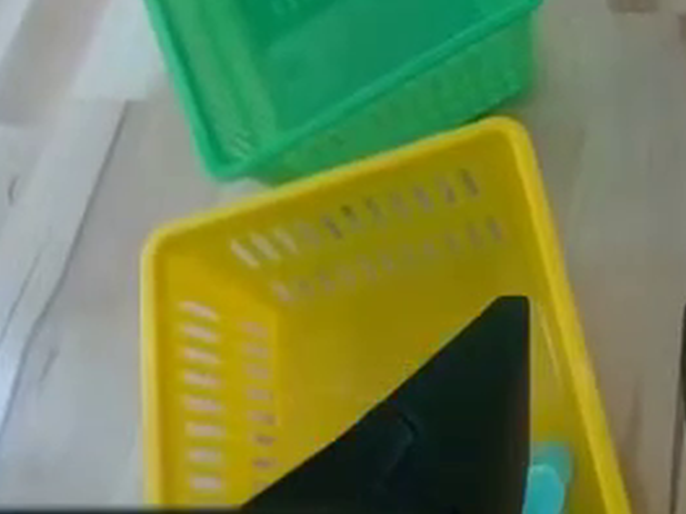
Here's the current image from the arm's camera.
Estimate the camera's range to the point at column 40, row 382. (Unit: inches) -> 12.9 in
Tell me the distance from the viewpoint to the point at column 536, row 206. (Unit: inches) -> 8.2 in
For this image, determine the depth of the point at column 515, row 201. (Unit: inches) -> 9.3 in
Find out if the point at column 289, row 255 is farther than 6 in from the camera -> Yes
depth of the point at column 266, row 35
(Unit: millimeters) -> 343 mm
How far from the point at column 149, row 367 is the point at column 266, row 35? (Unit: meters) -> 0.158 m
